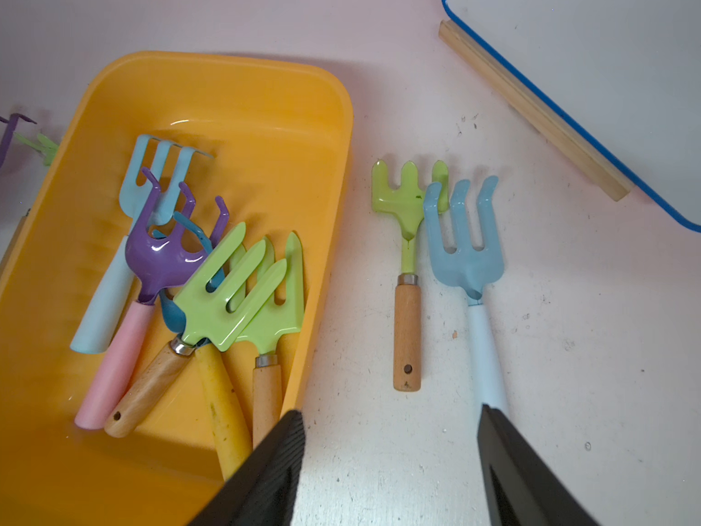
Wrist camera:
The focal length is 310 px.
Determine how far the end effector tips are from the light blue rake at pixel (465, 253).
around 0.19m
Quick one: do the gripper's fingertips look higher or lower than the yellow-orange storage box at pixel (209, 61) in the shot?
lower
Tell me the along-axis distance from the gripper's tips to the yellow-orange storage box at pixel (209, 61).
around 0.25m
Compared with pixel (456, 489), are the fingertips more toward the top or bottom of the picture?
top
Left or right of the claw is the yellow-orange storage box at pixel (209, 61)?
left
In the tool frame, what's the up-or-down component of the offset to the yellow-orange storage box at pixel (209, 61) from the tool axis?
up by 0.11m
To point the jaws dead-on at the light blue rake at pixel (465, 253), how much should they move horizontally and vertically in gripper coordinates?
right by 0.06m, down by 0.04m
